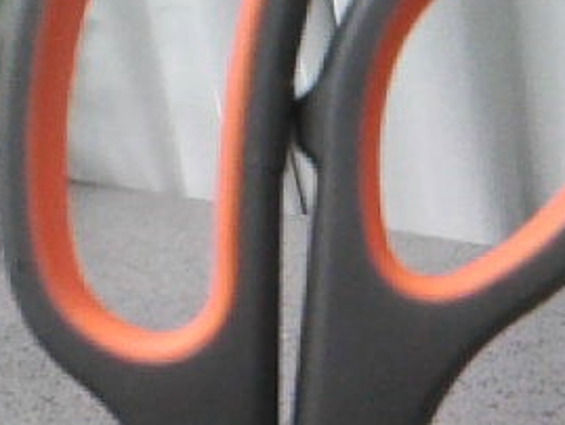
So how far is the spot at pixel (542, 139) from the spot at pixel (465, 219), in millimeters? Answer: approx 64 millimeters
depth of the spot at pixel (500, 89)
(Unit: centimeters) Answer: Around 57.4 centimeters.
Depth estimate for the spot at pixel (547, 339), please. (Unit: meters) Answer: Approximately 0.455 meters.
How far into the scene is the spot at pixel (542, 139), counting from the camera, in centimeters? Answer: Somewhere near 57.6 centimeters.
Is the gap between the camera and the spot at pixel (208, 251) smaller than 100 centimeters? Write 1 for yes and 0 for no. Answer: 1
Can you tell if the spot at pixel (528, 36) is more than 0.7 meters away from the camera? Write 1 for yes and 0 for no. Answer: 0
